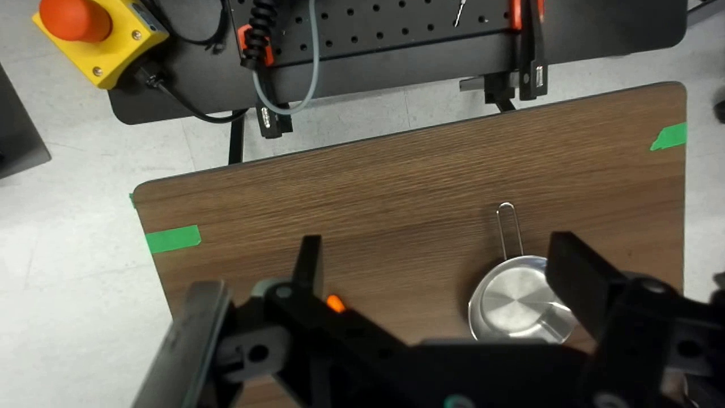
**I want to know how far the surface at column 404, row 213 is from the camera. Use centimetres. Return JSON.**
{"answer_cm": 48.8}

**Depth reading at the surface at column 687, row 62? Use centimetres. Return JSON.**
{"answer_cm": 115.3}

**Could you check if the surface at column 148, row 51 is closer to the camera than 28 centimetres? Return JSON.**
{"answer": false}

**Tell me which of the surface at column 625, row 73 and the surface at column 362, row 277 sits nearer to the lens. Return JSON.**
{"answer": "surface at column 362, row 277"}

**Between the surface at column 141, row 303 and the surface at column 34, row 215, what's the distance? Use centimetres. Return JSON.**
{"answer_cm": 37.5}

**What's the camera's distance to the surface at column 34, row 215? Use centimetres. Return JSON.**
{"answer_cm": 115.4}

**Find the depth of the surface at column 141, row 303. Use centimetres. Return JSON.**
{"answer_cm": 125.1}

